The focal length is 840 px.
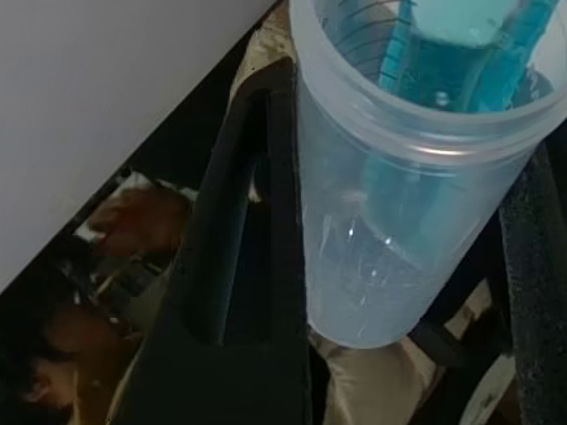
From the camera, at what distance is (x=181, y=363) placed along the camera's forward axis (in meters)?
0.080

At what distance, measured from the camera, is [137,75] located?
62.8 cm

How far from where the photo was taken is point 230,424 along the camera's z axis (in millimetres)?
75

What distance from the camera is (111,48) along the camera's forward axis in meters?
0.562

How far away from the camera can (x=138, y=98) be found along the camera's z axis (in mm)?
659
